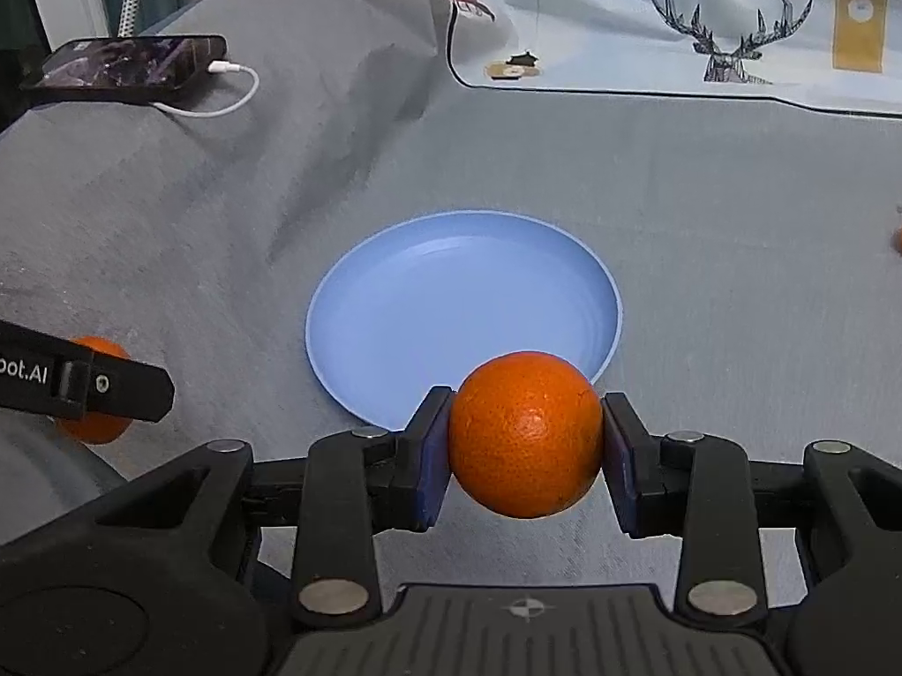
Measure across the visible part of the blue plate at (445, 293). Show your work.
Real size ~ 20.0 cm
Edge pixels: (306, 348), (609, 274)
Size in pixels = sqrt((609 - 306)**2 + (348 - 274)**2) = 312 px
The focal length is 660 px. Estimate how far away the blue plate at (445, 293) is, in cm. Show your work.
Depth = focal length * real size / size in pixels = 660 * 20.0 / 312 = 42.3 cm
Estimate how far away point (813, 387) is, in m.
0.381
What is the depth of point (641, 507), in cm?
9.3
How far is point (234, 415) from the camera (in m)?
0.354
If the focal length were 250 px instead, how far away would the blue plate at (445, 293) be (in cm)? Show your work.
Depth = focal length * real size / size in pixels = 250 * 20.0 / 312 = 16.0 cm
